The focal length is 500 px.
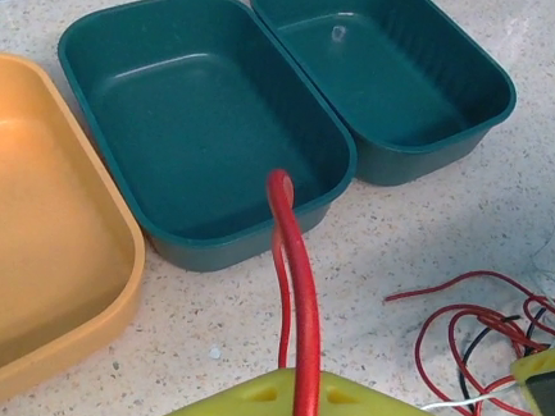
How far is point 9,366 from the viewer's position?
0.258 meters

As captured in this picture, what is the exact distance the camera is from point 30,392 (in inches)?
12.23

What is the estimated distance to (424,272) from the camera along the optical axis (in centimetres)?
38.3

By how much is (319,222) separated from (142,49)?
22.8cm

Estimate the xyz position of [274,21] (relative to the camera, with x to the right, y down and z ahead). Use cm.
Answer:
(-0.2, -18.8, 50.3)

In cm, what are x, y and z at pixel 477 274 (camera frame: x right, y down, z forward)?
(15.7, 5.2, 38.4)

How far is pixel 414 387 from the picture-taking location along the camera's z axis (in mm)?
333

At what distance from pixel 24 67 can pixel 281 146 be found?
0.205 meters

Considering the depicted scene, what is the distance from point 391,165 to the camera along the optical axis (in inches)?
15.08

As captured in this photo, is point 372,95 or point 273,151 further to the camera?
point 372,95

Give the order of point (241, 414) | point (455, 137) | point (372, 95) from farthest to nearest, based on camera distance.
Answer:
1. point (372, 95)
2. point (455, 137)
3. point (241, 414)

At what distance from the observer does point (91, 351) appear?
1.034 ft

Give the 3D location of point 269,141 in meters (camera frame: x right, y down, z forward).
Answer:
(-0.006, -0.058, 0.436)

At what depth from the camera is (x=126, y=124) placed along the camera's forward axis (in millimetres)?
430

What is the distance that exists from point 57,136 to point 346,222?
24.2cm

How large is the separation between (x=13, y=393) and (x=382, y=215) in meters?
0.287

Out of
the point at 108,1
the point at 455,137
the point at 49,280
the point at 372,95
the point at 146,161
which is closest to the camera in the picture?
the point at 49,280

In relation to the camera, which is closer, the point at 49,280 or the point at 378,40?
the point at 49,280

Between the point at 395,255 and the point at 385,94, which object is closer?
the point at 395,255

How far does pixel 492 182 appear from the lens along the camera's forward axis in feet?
1.443

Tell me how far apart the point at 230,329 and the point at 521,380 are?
196 millimetres

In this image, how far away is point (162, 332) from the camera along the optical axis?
1.113 feet

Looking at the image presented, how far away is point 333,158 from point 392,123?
0.112 m
